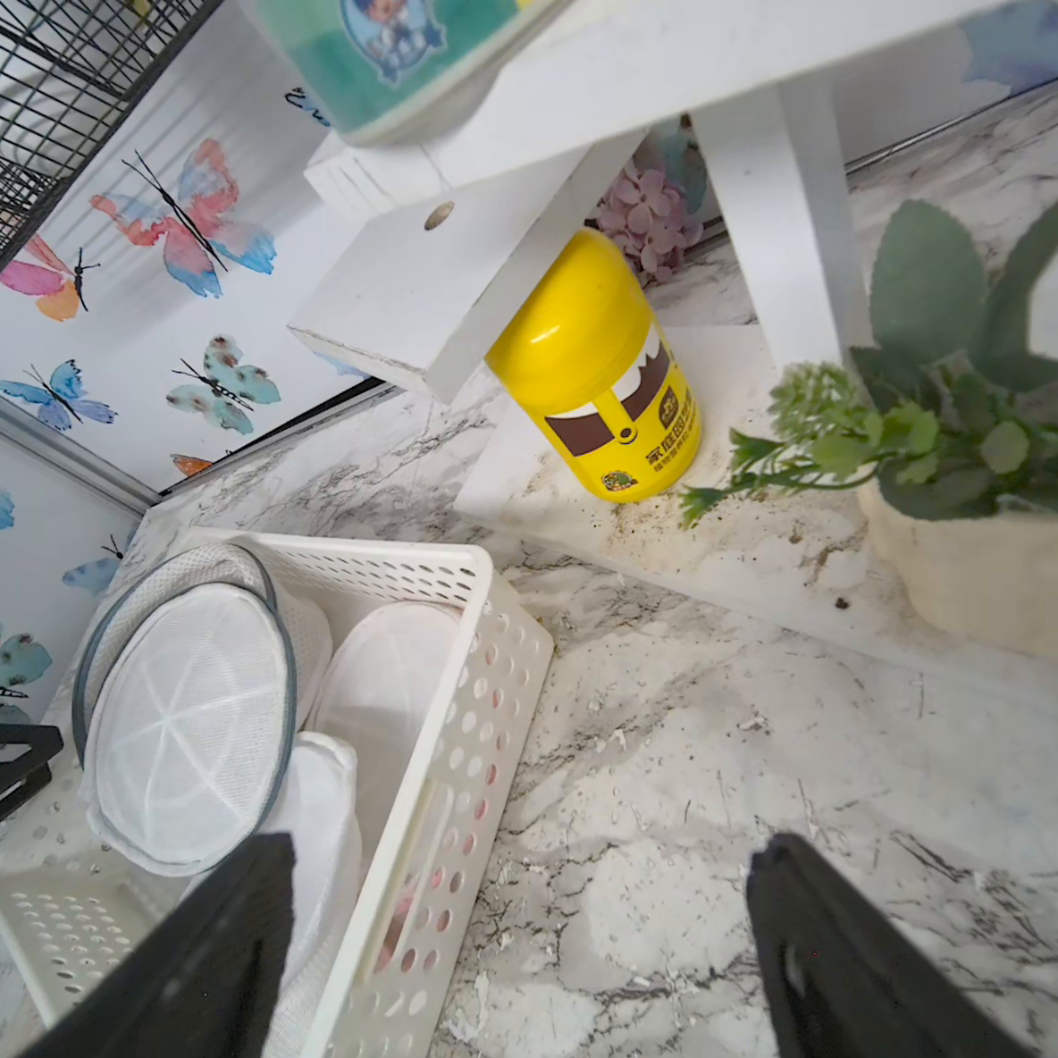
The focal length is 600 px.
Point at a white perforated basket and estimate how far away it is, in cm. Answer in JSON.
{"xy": [75, 906], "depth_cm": 39.7}
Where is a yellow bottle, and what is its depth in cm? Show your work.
Position in the image: (582, 359)
Opposite edges: (539, 428), (659, 331)
Apparent size = sqrt((659 - 539)^2 + (428 - 331)^2) = 154 px
Real size ≈ 6.4 cm
Distance = focal length * real size / apparent size = 600 * 6.4 / 154 = 24.9 cm
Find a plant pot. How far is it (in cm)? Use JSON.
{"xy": [1028, 583], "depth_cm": 16.5}
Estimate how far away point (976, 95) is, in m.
0.337
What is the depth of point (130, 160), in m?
0.472
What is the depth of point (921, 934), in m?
0.193
